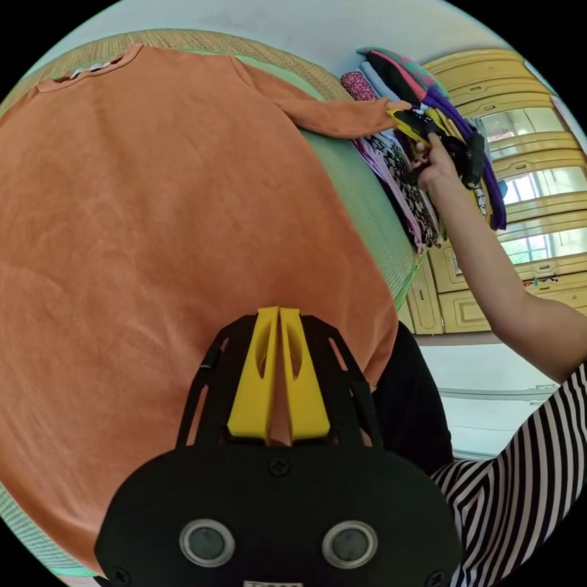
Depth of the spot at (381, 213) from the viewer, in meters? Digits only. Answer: 0.517
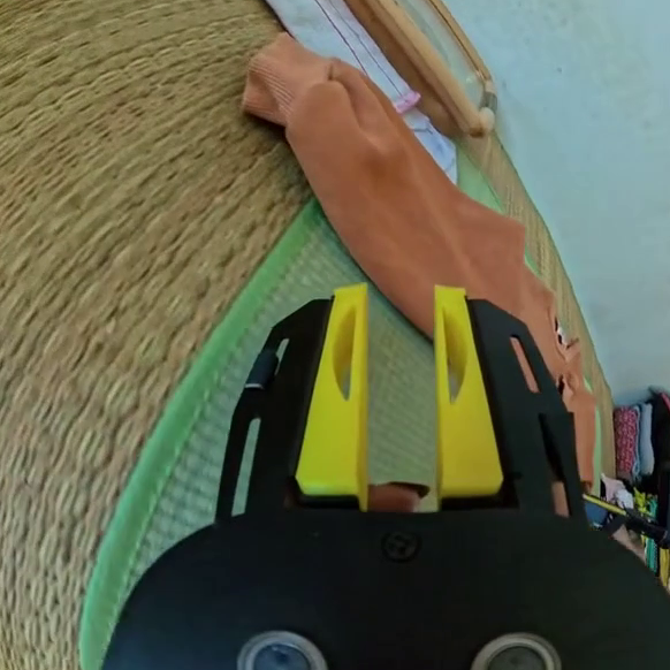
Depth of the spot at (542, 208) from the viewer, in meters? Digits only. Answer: 0.850
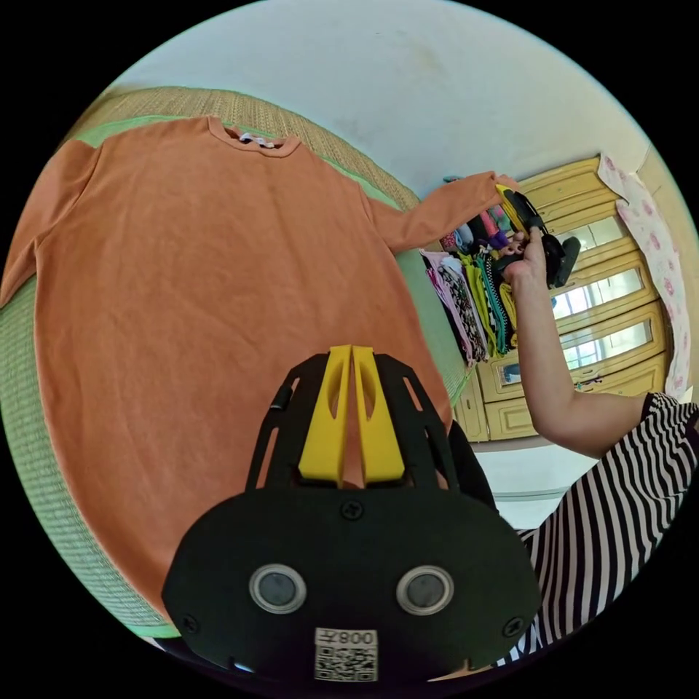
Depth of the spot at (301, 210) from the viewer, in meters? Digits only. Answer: 0.323
